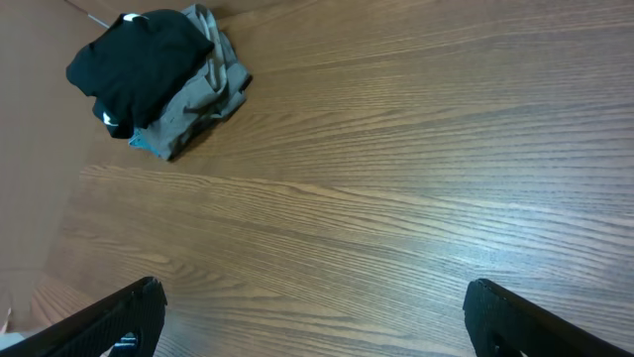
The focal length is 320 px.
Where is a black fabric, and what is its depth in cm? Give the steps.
Pixel: (131, 69)
Opposite edges: (100, 100), (189, 21)
Size in pixels = √((189 - 100)² + (100 - 21)²) = 119 px
Physical size ≈ 20.6 cm
Depth = focal length × physical size / size in pixels = 320 × 20.6 / 119 = 55.4 cm
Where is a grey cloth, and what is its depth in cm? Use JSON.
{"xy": [210, 97], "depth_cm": 56.0}
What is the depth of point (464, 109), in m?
0.408
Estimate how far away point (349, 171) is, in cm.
46.2
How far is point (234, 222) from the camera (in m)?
0.538
